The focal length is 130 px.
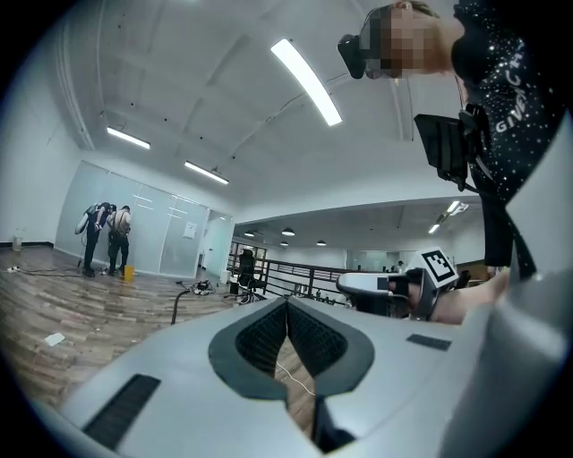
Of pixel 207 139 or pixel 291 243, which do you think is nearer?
pixel 207 139

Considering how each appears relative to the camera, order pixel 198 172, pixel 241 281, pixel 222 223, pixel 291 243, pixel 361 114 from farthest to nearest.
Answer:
pixel 291 243, pixel 222 223, pixel 198 172, pixel 241 281, pixel 361 114

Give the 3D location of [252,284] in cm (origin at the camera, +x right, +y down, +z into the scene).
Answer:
(-76.1, 119.8, 279.5)

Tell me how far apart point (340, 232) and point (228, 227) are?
488.9 cm

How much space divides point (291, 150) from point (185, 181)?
351.1cm

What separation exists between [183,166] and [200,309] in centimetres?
431.8

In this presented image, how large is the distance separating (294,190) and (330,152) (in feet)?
4.473

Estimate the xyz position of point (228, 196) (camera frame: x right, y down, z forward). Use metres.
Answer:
(-2.232, -1.282, 4.889)

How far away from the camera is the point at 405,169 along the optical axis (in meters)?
1.860

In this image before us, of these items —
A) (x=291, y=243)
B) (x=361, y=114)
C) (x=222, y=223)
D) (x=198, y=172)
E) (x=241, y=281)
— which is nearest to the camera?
(x=361, y=114)

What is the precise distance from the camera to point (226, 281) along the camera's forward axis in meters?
4.264

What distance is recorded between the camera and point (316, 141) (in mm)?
2908

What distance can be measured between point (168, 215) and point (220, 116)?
316.2 cm

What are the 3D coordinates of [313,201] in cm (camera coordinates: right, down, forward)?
(61.5, -63.6, 300.9)

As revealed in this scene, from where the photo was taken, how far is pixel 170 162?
3266mm

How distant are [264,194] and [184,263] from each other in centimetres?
345.3

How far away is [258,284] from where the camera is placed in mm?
2886

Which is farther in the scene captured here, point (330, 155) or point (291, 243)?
point (291, 243)

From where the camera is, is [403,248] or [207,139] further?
[403,248]

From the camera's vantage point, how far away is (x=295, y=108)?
2186 millimetres

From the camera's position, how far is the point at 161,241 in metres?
3.169

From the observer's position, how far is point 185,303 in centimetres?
193.8

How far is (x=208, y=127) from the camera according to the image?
8.717 feet
